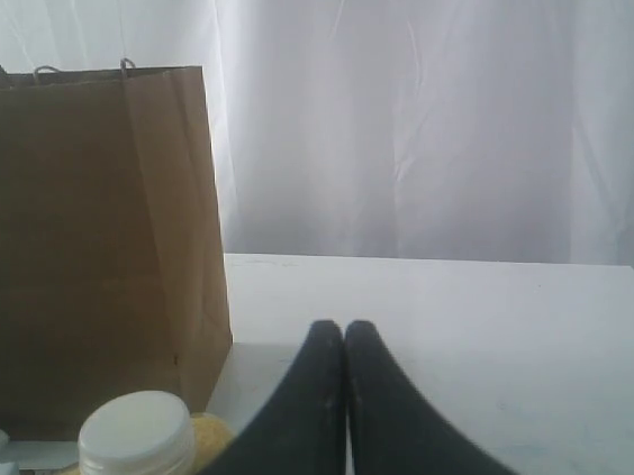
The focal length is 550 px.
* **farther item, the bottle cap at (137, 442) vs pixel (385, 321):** pixel (385, 321)
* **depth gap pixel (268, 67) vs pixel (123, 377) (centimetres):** 34.9
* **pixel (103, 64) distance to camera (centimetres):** 83.2
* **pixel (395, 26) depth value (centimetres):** 72.3
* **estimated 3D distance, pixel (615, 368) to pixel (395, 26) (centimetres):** 48.5
